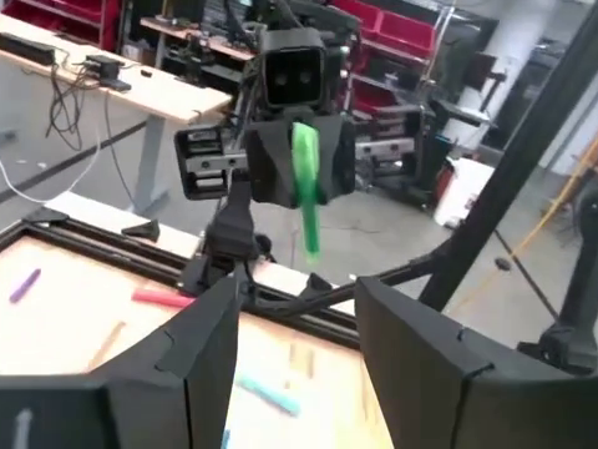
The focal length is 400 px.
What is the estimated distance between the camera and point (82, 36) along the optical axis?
4.083m

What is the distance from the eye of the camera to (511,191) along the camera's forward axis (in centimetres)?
59.5

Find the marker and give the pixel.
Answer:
(305, 181)

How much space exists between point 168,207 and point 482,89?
3.108 m

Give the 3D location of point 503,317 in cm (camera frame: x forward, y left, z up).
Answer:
(288.3, -139.8, -63.9)

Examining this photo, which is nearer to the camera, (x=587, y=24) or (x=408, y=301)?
(x=408, y=301)

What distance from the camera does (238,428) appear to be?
1.755 feet

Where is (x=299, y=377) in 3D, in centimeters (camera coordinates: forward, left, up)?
(65.0, 0.1, -24.6)

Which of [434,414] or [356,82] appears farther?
[356,82]

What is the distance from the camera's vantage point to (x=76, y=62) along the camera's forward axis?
190.0 centimetres

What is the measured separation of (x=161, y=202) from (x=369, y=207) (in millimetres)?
1970

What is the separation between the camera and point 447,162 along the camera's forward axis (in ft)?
13.067

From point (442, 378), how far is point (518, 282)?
3.883 m

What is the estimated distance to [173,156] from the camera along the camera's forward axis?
325.6cm

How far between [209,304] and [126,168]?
304.1 centimetres

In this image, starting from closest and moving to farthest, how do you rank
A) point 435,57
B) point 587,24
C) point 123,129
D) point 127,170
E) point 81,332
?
1. point 587,24
2. point 81,332
3. point 127,170
4. point 123,129
5. point 435,57

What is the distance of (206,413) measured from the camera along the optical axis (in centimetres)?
6.8

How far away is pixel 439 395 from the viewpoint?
0.224 ft
